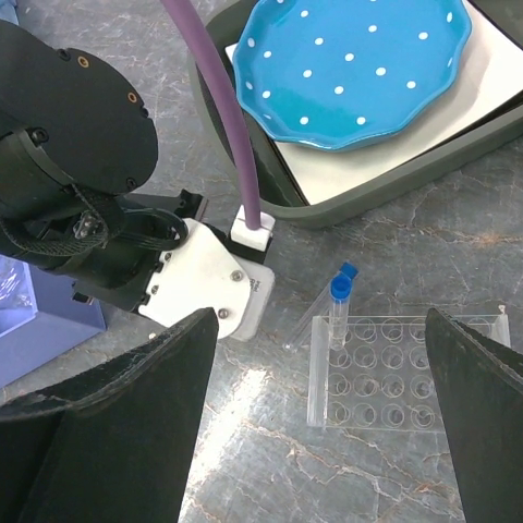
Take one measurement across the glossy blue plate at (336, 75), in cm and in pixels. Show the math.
Real size: about 18.3 cm
Opposite edges: (235, 75), (455, 75)
Apparent size = 455 - 235 = 220 px
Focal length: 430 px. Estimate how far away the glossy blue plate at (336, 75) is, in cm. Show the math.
Distance = focal length * real size / apparent size = 430 * 18.3 / 220 = 35.8 cm
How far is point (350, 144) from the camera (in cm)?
32.1
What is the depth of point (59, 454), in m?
0.060
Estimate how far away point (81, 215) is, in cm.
19.3
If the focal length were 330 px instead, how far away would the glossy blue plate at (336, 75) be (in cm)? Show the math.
Distance = focal length * real size / apparent size = 330 * 18.3 / 220 = 27.4 cm
